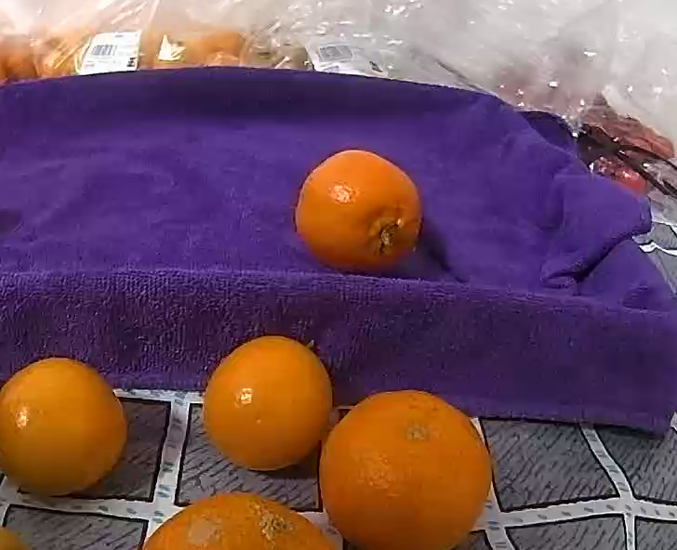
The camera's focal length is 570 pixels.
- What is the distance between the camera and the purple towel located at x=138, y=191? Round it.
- 24 cm
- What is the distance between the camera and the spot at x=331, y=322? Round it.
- 15 cm
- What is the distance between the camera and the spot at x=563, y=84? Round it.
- 34 cm
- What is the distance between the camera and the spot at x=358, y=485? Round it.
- 12 cm
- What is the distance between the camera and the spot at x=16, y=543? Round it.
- 9 cm
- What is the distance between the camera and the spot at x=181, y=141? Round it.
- 29 cm
